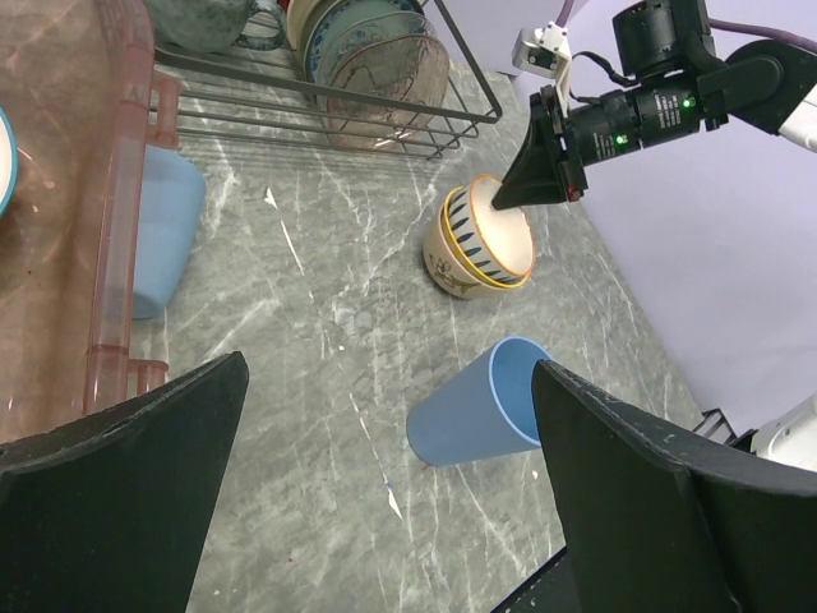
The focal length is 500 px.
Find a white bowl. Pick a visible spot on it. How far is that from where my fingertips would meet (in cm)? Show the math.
Where the fingertips would meet: pixel (386, 369), depth ≈ 14.9 cm
White bowl: pixel (494, 239), depth ≈ 49.6 cm
Forward = object depth - fingertip depth = 49.6 - 14.9 = 34.7 cm
Right of the fingertips ≈ 9.3 cm
Down from the fingertips ≈ -8.7 cm
Straight-line distance = √(forward² + right² + down²) = √(34.7² + 9.3² + (-8.7)²) = 37.0 cm
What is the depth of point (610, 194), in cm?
88.6
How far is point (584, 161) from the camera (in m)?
0.48
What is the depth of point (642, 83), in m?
0.45
